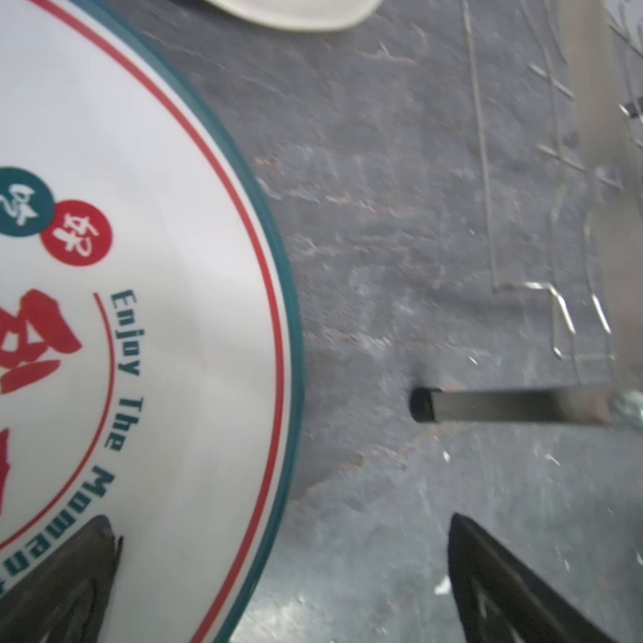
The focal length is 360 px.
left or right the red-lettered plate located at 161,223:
Left
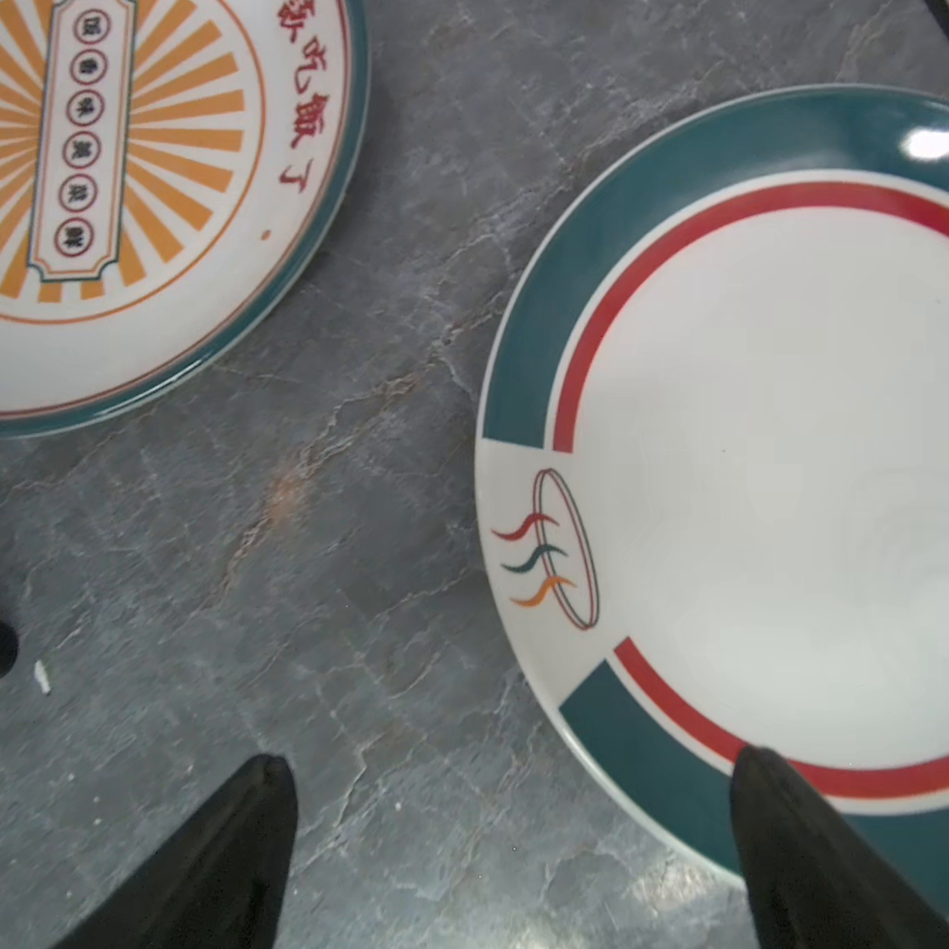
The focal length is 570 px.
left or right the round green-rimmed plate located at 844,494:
Right
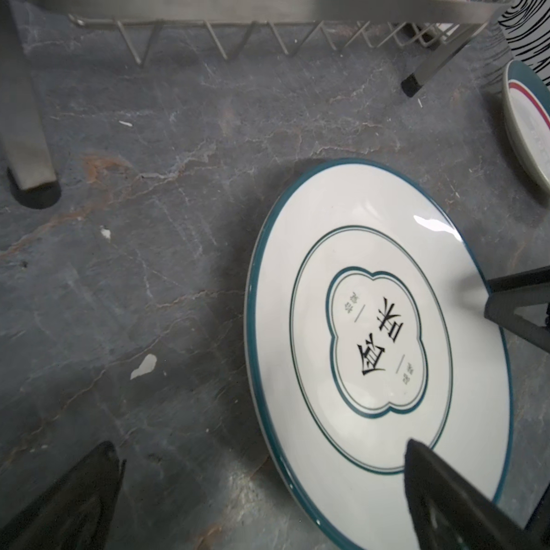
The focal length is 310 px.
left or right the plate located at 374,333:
Right
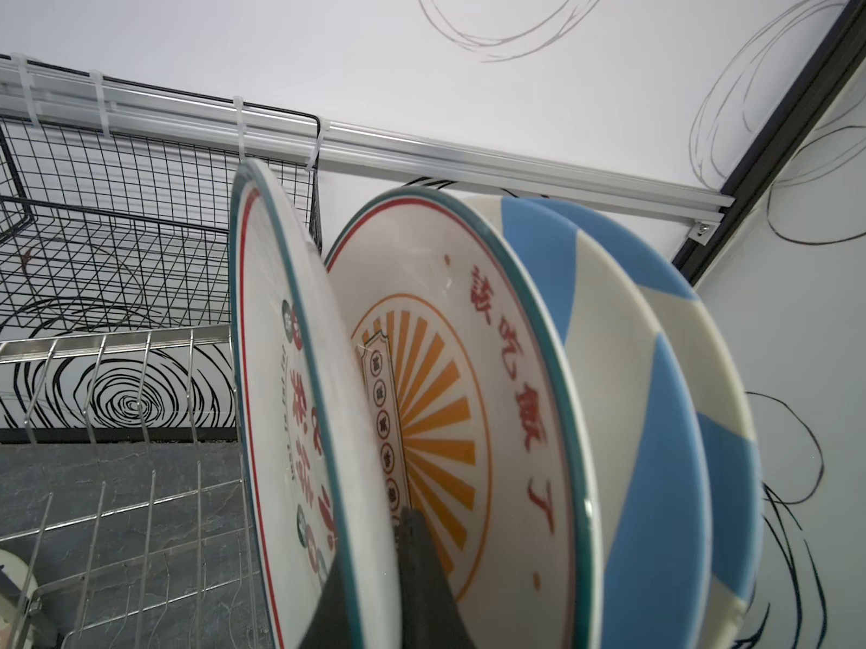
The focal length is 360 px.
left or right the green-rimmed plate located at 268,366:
Left
